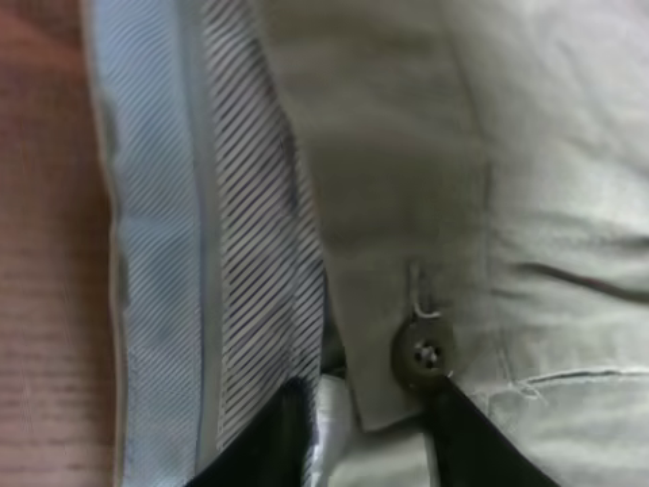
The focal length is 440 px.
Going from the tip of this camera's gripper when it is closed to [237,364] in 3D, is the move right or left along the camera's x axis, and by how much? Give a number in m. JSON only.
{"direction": "left", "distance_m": 0.025}

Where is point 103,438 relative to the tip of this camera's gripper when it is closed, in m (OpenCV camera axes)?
(-0.055, 0.007, 0.001)

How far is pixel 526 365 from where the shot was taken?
0.097 meters

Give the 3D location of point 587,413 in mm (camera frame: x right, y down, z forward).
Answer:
(65, 42, 101)

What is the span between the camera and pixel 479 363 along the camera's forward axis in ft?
0.313

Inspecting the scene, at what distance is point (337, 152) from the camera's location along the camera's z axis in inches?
3.41

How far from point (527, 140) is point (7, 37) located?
0.338ft

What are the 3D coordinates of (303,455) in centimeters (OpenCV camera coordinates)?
(-0.4, 4.2, 8.7)

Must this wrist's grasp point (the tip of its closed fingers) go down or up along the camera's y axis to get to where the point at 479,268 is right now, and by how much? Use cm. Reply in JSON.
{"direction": "up", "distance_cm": 2.8}

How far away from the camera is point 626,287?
3.91 inches

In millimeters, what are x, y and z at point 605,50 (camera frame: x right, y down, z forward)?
(63, -44, 93)

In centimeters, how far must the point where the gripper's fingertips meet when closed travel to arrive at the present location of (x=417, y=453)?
1.9

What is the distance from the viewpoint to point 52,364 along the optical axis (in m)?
0.093

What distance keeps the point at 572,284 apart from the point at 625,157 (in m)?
0.032

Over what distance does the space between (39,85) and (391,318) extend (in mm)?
81

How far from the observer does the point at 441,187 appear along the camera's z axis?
91 millimetres

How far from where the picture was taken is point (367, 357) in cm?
9.1

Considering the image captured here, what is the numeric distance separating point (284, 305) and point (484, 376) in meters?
0.049

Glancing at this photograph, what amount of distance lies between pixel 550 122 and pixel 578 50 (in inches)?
0.67

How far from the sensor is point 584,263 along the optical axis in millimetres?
97

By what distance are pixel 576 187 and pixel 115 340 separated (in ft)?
0.338

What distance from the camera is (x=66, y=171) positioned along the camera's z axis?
8.9cm
